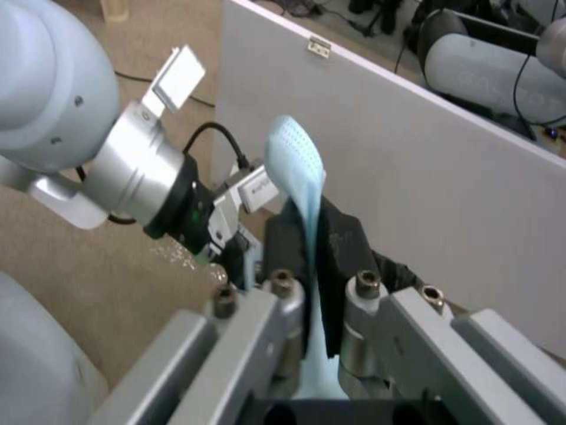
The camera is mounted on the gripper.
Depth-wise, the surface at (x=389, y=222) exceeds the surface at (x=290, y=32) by 175 millimetres.
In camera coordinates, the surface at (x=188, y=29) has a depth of 1218 millimetres.
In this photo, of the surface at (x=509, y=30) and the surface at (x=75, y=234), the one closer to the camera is the surface at (x=75, y=234).
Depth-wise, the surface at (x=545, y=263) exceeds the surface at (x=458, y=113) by 121 millimetres.
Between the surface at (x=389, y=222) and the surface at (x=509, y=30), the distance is 740 millimetres.
